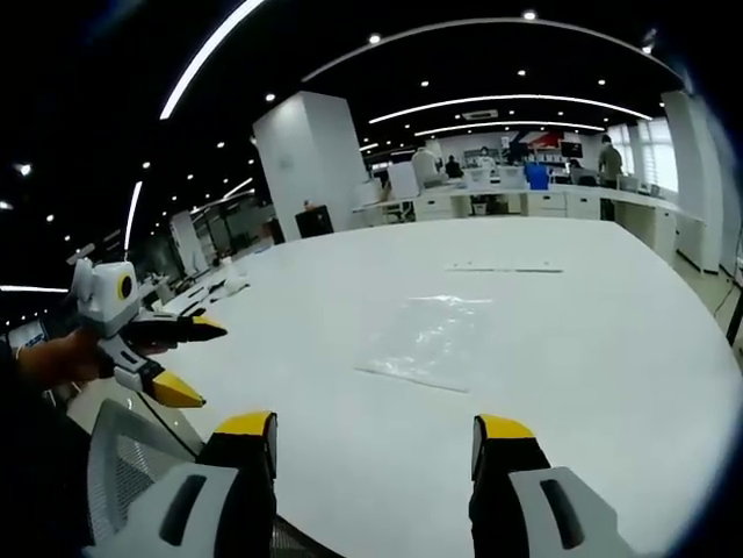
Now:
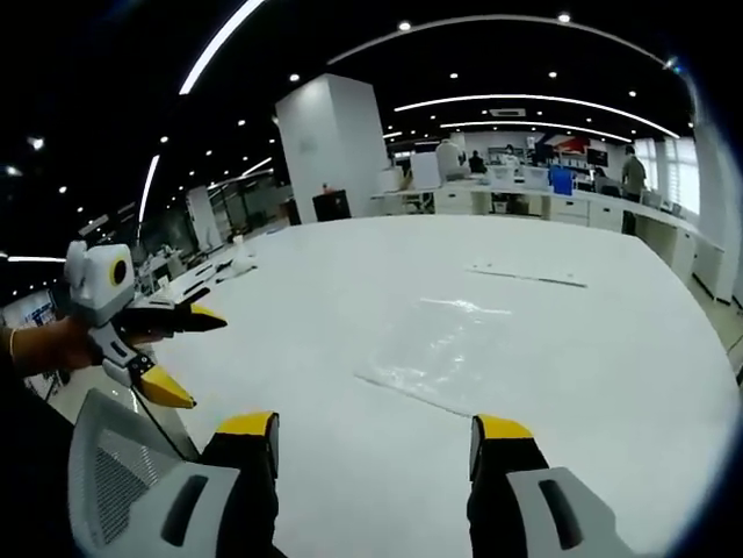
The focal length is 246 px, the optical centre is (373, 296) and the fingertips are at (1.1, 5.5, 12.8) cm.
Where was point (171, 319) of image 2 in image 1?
[175, 330]
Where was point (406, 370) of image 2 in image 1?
[400, 358]
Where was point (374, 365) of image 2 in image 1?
[369, 358]
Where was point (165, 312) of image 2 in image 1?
[169, 323]
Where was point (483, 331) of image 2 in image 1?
[470, 322]
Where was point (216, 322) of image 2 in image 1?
[217, 331]
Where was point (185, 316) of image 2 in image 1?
[188, 327]
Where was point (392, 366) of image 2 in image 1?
[387, 357]
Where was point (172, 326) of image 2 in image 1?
[175, 337]
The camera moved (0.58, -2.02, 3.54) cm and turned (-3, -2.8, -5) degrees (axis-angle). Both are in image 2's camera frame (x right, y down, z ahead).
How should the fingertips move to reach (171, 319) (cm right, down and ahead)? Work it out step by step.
Same point in image 1: (175, 330)
Lens distortion: too large to triangulate
Depth by eye ≈ 20.8 cm
Right of the camera ≈ -22.9 cm
Down from the camera ≈ 2.5 cm
Offset = (right, down, depth) − fingertips = (-22.9, 2.5, 20.8) − (1.1, 5.5, 12.8) = (-24.0, -3.0, 8.0) cm
Between the fingers? no
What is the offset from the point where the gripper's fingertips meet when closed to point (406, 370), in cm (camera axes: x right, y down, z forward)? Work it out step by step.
Same point in image 1: (400, 358)
Lens distortion: small
Without the rotation = (400, 358) rotated by (3, 2.8, 5) degrees = (407, 347)
Shift in y = 347 − 370 = -23 px
Pixels from centre = 347 − 296 = 51 px
Depth = (focal length × move down − pixels from centre × move ahead) / shift = (246 × (-2.02) − 51 × 3.54) / (-23) = (-496.92 − 180.54) / (-23) = -677.46 / (-23) = 29.5 cm
Right of the camera ≈ 4.2 cm
Down from the camera ≈ 9.2 cm
Offset = (right, down, depth) − fingertips = (4.2, 9.2, 29.5) − (1.1, 5.5, 12.8) = (3.1, 3.7, 16.7) cm
Between the fingers? no
